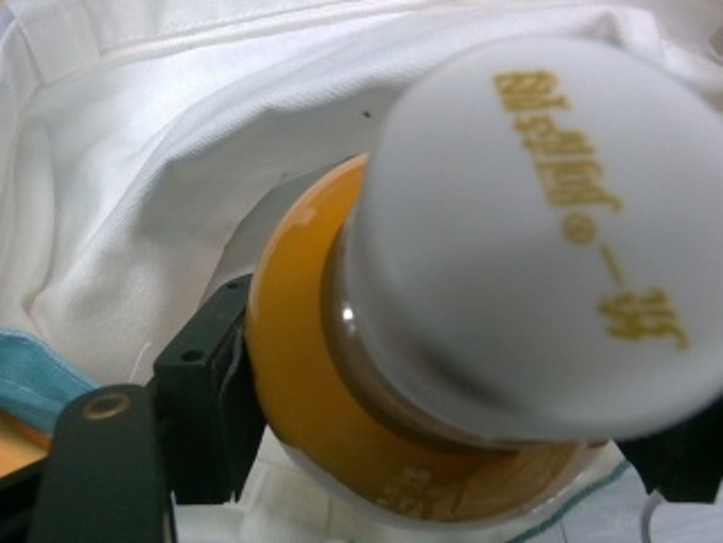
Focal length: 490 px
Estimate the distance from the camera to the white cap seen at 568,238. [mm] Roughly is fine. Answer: Approx. 44 mm.
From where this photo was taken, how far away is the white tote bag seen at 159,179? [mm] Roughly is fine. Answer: Approx. 151 mm.
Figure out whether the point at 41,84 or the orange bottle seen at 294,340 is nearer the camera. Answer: The orange bottle seen at 294,340.
